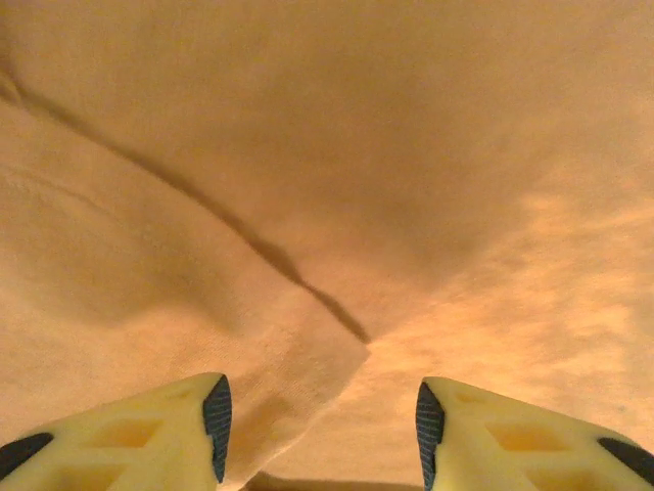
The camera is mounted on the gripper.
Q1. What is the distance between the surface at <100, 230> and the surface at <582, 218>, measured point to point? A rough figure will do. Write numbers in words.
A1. Thirteen centimetres

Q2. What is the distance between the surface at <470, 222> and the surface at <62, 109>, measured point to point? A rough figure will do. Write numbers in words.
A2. Ten centimetres

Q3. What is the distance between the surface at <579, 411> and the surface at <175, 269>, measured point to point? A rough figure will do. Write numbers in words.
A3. Fifteen centimetres

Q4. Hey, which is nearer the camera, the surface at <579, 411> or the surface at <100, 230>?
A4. The surface at <100, 230>

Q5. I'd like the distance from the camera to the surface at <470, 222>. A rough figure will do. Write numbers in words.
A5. Eleven centimetres

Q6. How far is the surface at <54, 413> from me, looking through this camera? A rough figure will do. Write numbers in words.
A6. Twelve centimetres

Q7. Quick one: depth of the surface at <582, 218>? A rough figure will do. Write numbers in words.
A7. Eleven centimetres

